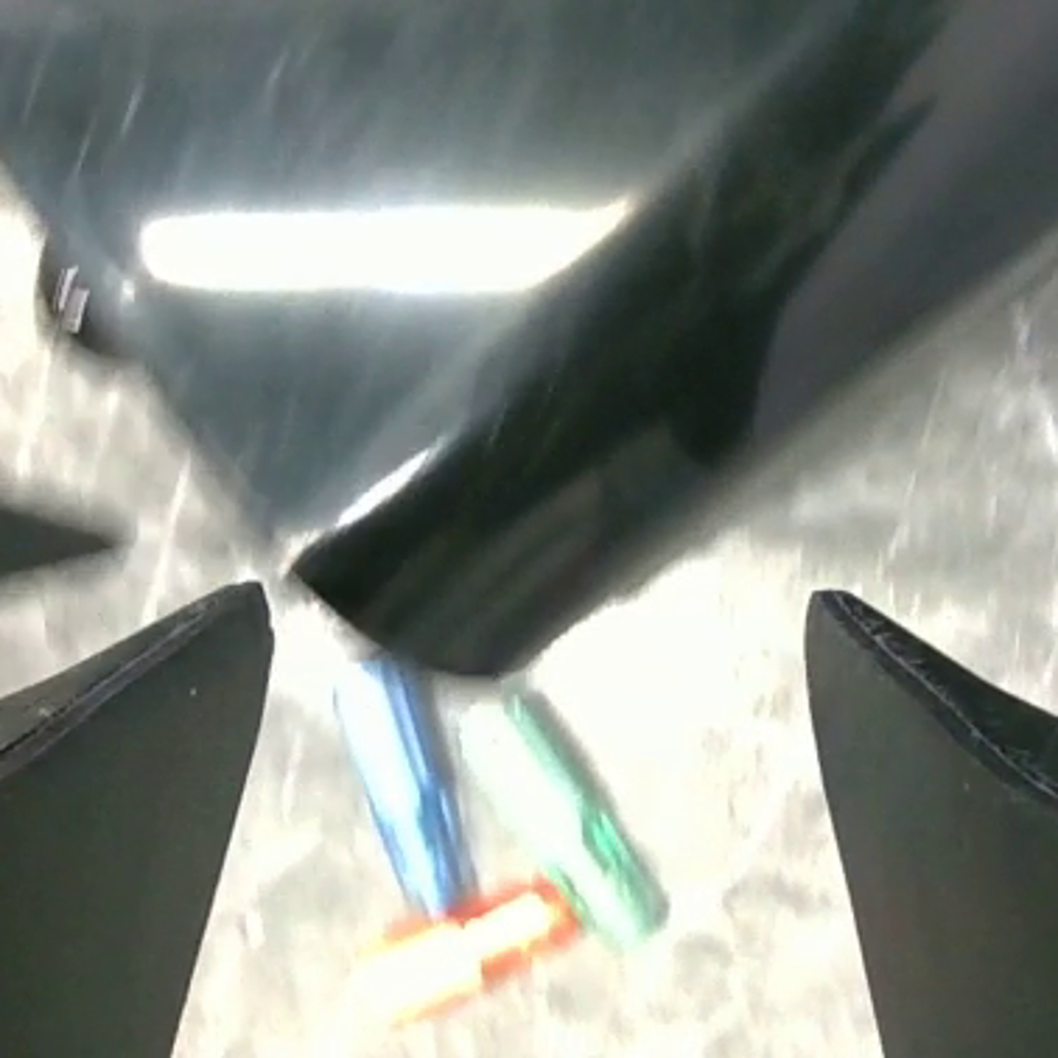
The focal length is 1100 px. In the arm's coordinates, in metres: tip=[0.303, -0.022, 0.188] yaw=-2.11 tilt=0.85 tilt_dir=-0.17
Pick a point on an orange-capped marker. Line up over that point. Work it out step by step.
Orange-capped marker: pixel (432, 964)
Going straight down, the gripper lands at: (530, 612)
Offset right in the picture ≈ -0.118 m
Offset up in the picture ≈ -0.166 m
Picture right, in the arm's axes = (cos(yaw), sin(yaw)) = (cos(-2.11), sin(-2.11)) = (-0.513, -0.858)
Picture up, in the arm's axes = (-sin(yaw), cos(yaw)) = (0.858, -0.513)
Move = offset right × picture right + offset up × picture up = -0.118 × (-0.513, -0.858) + (-0.166) × (0.858, -0.513) = (-0.082, 0.186) m
Goal = tip + move = (0.303, -0.022) + (-0.082, 0.186) = (0.221, 0.164) m
Length of the move = √((-0.082)² + 0.186²) = 0.203 m
Lined up to begin with (within 0.02 m)? 0.203 ≥ 0.02, so no
